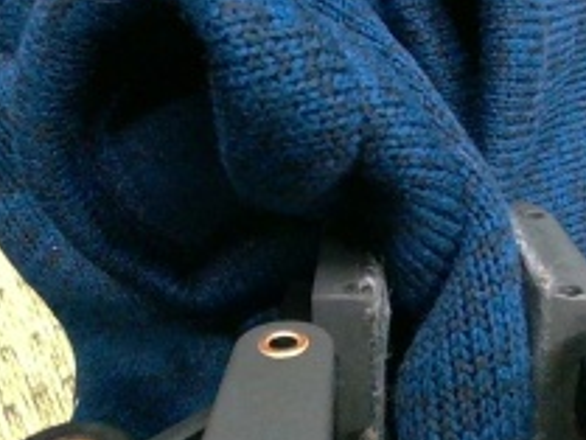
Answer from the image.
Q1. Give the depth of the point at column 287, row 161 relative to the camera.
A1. 7.8 centimetres.

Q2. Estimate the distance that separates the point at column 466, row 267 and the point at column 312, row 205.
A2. 2.4 centimetres.

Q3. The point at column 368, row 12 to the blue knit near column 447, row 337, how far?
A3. 4.7 centimetres.

